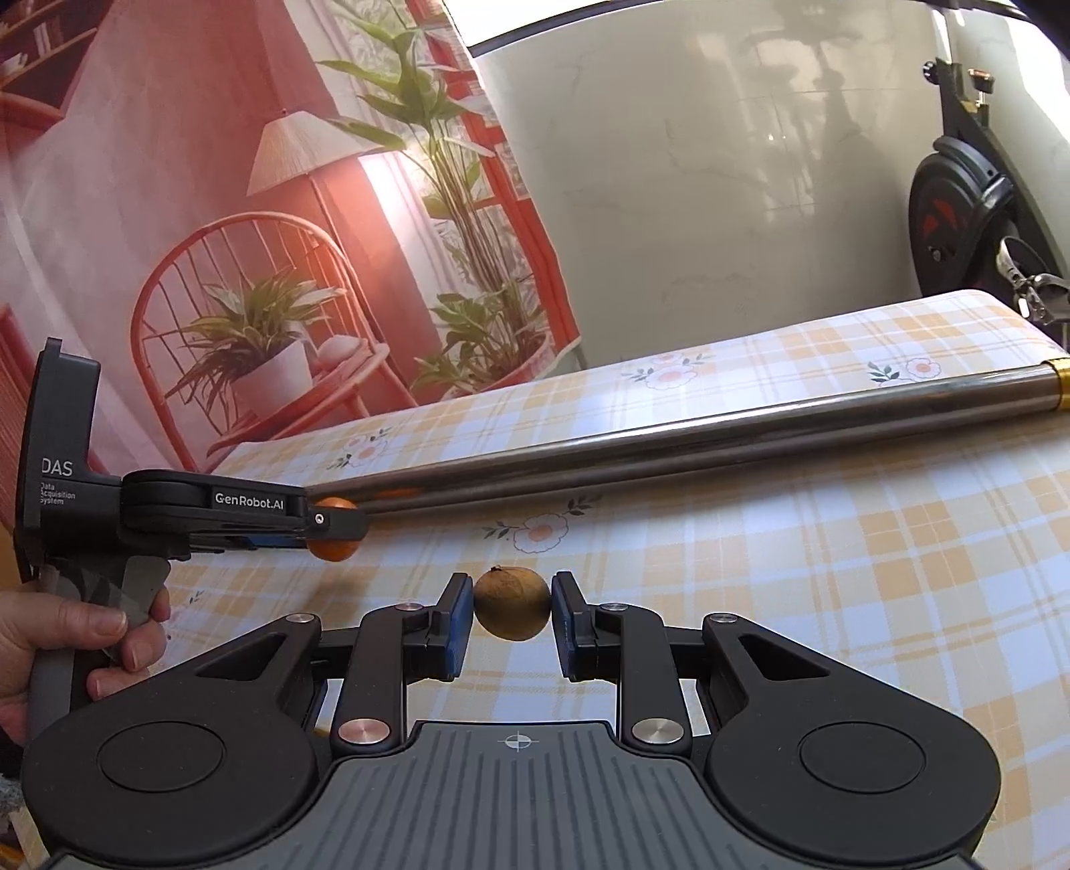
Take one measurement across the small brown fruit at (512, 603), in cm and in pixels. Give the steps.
Actual span ≈ 2.1 cm
Opposite edges: (512, 566), (512, 641)
Apparent span = 641 − 566 = 75 px
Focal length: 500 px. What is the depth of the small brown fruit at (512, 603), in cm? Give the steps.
Depth = focal length × actual span / apparent span = 500 × 2.1 / 75 = 14.0 cm
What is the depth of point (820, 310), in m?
1.130
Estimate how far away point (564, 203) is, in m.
1.133
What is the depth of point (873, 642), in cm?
14.3
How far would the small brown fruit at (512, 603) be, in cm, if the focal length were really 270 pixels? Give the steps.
Depth = focal length × actual span / apparent span = 270 × 2.1 / 75 = 7.6 cm
